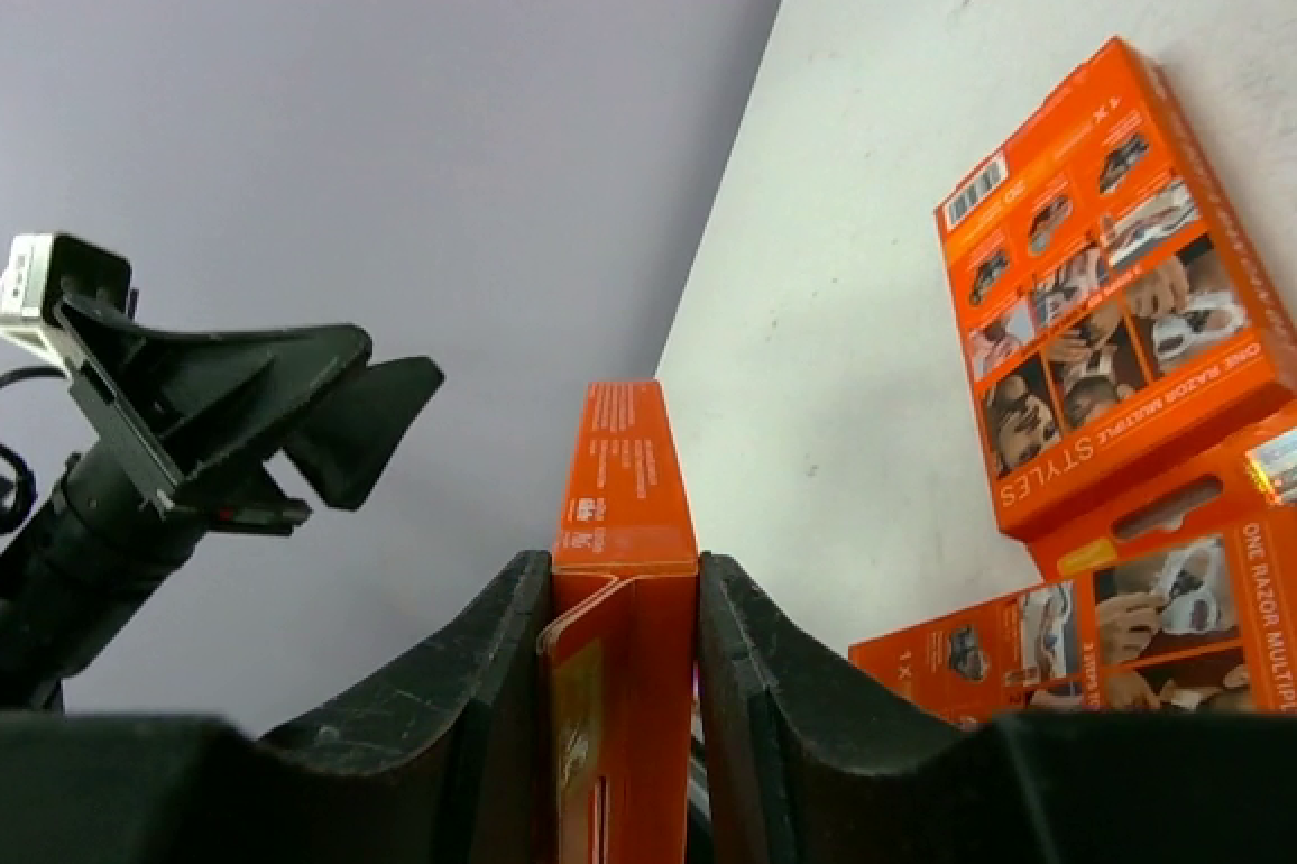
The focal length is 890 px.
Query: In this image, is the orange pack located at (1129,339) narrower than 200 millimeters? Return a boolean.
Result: true
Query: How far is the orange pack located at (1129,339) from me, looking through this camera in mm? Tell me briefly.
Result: Roughly 278 millimeters.
